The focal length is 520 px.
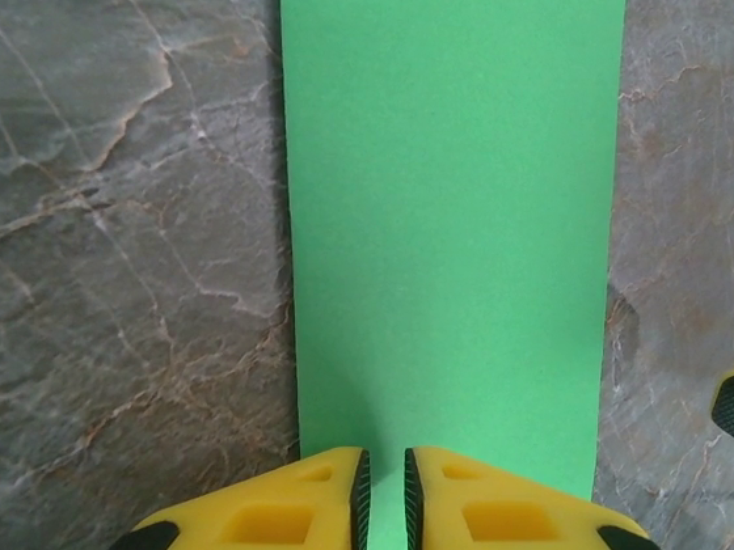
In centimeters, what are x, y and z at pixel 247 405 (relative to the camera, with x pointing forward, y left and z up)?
(8.5, 2.0, -2.2)

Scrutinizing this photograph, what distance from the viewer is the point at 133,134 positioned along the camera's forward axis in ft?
0.232

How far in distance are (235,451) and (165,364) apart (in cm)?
2.0

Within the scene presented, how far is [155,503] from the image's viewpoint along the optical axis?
79 mm

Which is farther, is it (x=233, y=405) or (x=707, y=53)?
(x=707, y=53)

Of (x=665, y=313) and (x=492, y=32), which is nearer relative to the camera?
(x=492, y=32)

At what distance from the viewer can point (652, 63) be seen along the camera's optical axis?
0.138 meters

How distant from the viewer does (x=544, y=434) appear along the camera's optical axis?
0.133 metres

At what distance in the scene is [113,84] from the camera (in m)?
0.069

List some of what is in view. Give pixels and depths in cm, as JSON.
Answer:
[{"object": "paper", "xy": [452, 225], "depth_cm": 10.5}]

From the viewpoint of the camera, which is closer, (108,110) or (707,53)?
(108,110)

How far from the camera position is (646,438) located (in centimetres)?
16.7

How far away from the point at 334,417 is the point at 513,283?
52mm

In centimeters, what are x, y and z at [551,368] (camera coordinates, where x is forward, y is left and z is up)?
(13.1, -4.7, -2.4)

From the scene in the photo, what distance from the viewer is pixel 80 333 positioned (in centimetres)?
7.0

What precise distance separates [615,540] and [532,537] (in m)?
0.013

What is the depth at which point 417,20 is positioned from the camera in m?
0.093

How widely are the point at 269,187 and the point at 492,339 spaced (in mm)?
62
